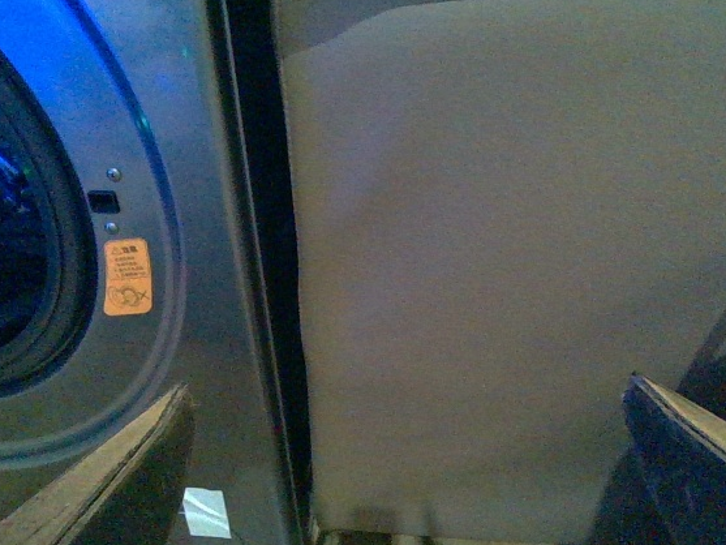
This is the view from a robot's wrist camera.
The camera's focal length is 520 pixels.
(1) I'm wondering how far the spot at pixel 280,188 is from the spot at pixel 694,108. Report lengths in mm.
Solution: Roughly 229 mm
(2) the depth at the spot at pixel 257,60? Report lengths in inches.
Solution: Roughly 11.1 in
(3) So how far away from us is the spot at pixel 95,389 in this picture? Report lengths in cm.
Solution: Roughly 38.2 cm
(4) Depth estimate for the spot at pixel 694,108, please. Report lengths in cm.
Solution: Roughly 26.2 cm
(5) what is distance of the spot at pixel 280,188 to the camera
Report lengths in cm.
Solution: Roughly 32.4 cm
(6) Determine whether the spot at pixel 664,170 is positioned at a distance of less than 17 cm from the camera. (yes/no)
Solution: No
